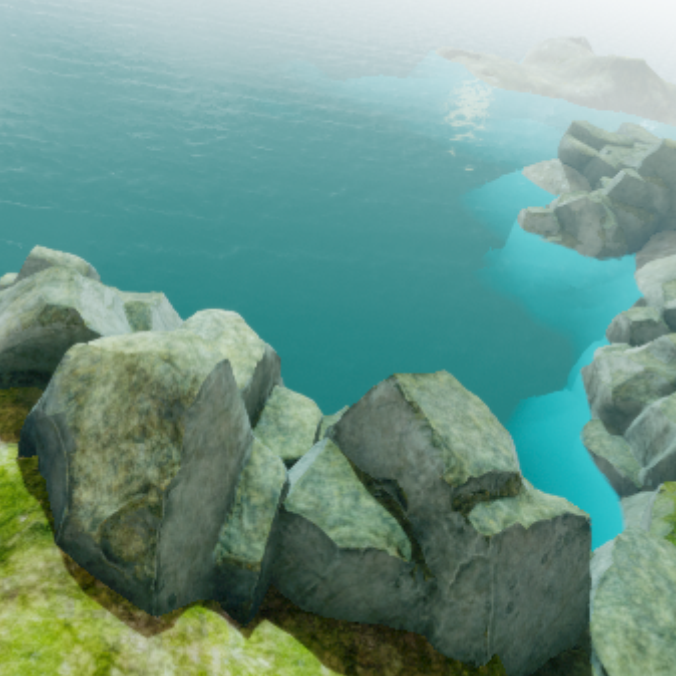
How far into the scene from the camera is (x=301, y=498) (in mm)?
16098

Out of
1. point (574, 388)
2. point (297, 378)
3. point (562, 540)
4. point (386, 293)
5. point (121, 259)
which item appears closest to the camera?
point (562, 540)

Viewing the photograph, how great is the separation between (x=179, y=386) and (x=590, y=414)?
78.1 feet

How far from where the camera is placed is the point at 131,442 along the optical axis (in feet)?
45.1

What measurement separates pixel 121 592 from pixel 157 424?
3.27 meters

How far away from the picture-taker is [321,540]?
1546cm

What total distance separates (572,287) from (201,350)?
40.0 meters

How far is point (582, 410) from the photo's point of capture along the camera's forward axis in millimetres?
32197

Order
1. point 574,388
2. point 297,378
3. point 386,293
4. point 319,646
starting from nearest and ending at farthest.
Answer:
point 319,646 < point 574,388 < point 297,378 < point 386,293

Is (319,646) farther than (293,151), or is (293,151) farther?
(293,151)

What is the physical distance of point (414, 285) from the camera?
59637mm

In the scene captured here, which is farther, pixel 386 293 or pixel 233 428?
pixel 386 293

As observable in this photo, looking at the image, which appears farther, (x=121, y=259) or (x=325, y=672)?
(x=121, y=259)

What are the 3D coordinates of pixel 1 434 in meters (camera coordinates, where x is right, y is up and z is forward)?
(-8.46, -2.34, 16.57)

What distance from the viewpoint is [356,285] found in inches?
2401

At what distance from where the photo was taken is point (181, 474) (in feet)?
44.9

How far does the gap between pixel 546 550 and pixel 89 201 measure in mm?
41283

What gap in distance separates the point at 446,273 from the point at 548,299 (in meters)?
12.7

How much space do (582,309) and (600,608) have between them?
2976cm

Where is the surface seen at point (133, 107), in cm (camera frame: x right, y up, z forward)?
(-2285, 2597, 7012)

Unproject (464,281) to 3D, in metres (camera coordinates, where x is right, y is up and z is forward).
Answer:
(10.01, 4.61, 50.34)

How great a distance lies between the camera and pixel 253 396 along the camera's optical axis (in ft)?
59.3

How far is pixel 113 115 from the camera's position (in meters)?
70.1
